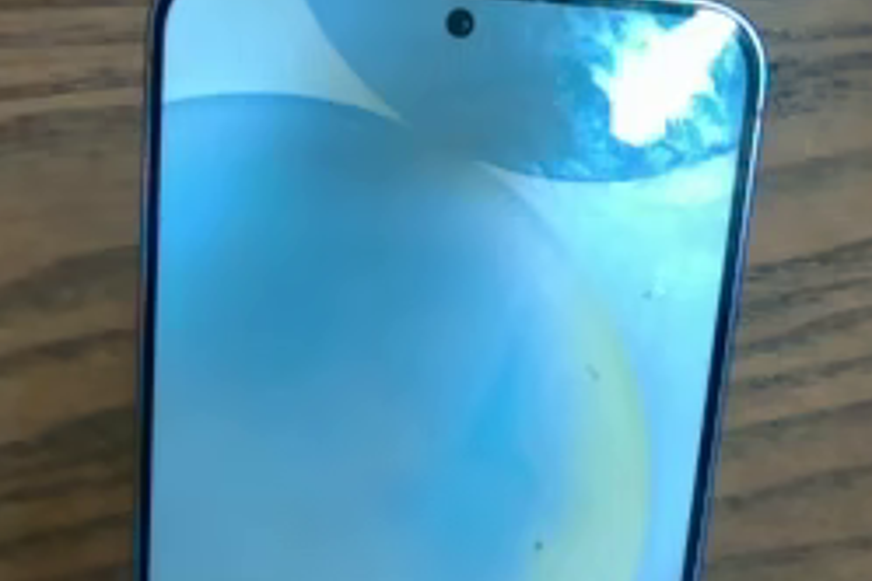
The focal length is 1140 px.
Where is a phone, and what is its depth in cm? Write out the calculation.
Location: (453, 148)
Opposite edges: (142, 489), (702, 507)
Apparent size = sqrt((702 - 142)^2 + (507 - 489)^2) = 560 px
Actual size ≈ 7.4 cm
Depth = focal length * actual size / apparent size = 1140 * 7.4 / 560 = 15.1 cm
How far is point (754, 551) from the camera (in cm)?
16.3
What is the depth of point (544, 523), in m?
0.151
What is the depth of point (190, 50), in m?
0.138
